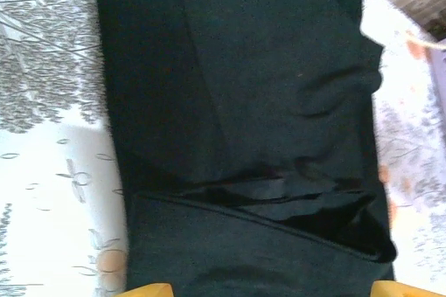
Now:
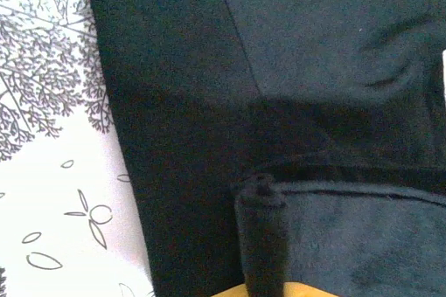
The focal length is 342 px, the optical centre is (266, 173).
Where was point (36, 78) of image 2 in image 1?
[48, 82]
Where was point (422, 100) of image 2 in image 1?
[351, 129]
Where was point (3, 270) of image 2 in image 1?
[10, 204]
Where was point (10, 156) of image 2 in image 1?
[24, 131]
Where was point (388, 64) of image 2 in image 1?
[320, 99]
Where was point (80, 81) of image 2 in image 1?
[78, 88]
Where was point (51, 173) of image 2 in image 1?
[50, 145]
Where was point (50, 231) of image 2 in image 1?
[44, 185]
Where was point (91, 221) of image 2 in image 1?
[75, 182]
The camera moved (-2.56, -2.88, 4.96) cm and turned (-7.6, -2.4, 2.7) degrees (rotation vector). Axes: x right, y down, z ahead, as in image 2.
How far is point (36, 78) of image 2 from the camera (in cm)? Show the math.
Same point in image 1: (48, 82)
Lens distortion: small
Without the rotation = (48, 82) rotated by (7.6, 2.4, -2.7) degrees = (54, 45)
Shift in y = 45 - 78 = -33 px
Pixels from centre = 45 - 173 = -128 px
Depth = (focal length × move down - pixels from centre × move ahead) / shift = (342 × (-2.88) - (-128) × 4.96) / (-33) = (-984.96 - (-634.88)) / (-33) = -350.08 / (-33) = 10.6 cm
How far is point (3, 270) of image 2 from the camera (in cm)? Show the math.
Same point in image 1: (10, 204)
Lens distortion: small
Without the rotation = (10, 204) rotated by (7.6, 2.4, -2.7) degrees = (34, 170)
Shift in y = 170 - 270 = -100 px
Pixels from centre = 170 - 173 = -3 px
Depth = (focal length × move down - pixels from centre × move ahead) / shift = (342 × (-2.88) - (-3) × 4.96) / (-100) = (-984.96 - (-14.88)) / (-100) = -970.08 / (-100) = 9.7 cm
